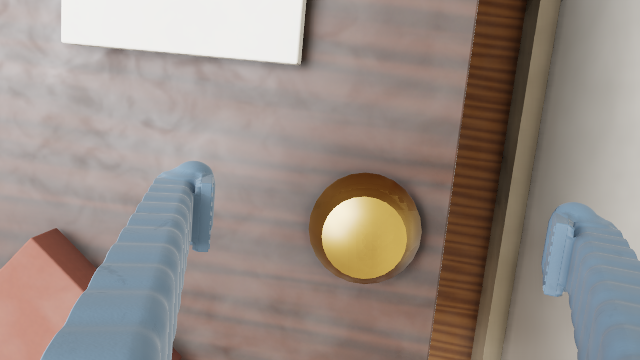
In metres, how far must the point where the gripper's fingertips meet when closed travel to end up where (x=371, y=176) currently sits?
0.10

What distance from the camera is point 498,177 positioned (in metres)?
1.16

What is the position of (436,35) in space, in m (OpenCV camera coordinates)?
(0.089, -0.110, 0.385)

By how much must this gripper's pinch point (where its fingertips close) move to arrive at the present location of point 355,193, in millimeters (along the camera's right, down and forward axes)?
(-6, -13, 80)

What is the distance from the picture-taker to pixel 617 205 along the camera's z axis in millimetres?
689

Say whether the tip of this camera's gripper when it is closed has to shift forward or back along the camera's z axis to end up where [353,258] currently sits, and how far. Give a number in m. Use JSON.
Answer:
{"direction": "forward", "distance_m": 0.078}

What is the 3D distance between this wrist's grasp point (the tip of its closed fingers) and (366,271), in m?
0.09

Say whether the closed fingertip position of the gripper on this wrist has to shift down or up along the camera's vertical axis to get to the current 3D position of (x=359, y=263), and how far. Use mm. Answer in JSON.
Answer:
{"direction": "down", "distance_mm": 39}

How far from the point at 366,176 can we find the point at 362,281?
8.3 centimetres

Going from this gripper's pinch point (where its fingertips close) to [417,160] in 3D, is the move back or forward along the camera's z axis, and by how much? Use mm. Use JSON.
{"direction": "forward", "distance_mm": 101}

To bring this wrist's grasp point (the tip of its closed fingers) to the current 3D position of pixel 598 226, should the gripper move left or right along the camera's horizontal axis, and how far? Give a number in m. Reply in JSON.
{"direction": "right", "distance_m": 0.109}

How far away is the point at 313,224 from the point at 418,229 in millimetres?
82

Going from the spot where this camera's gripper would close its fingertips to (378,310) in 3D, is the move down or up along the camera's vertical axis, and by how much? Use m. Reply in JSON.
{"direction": "down", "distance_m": 0.086}

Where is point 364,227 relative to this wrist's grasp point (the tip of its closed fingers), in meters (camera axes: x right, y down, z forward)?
(0.000, 0.011, 0.072)

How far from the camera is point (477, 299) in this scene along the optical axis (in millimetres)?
1213

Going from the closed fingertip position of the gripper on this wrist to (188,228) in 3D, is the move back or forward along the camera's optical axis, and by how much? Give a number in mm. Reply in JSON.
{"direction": "back", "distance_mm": 77}

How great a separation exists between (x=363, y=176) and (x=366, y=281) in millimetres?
83

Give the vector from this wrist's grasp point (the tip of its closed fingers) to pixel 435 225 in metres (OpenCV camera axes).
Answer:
(0.061, 0.013, 0.108)

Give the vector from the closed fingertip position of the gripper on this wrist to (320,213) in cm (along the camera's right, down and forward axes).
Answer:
(-3.2, 0.2, 9.1)

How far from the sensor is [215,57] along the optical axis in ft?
1.30
